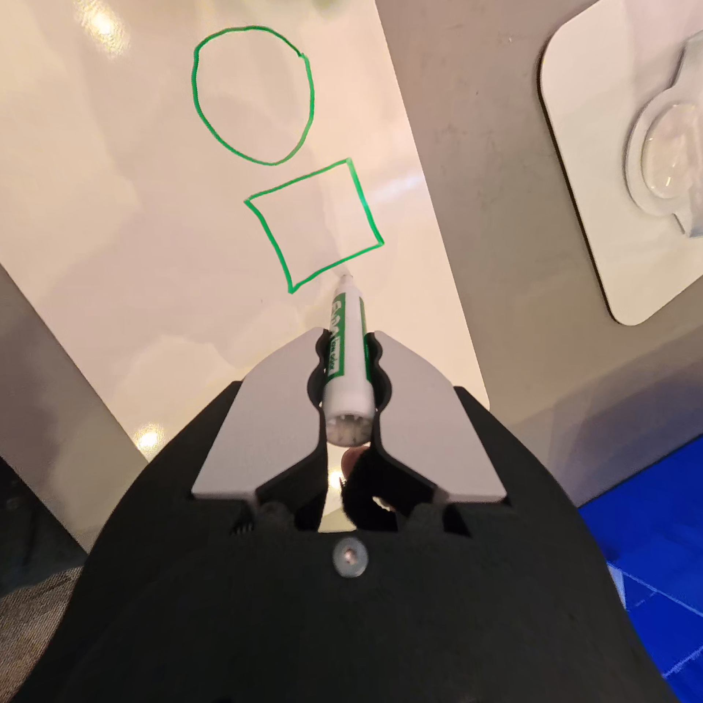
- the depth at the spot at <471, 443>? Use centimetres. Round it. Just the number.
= 8
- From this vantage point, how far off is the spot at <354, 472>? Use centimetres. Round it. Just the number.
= 15
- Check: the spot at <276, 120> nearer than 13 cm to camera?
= No.
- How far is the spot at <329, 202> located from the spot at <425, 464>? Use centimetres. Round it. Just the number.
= 16
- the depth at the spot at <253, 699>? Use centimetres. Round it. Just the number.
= 4
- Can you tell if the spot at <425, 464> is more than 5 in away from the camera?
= No.
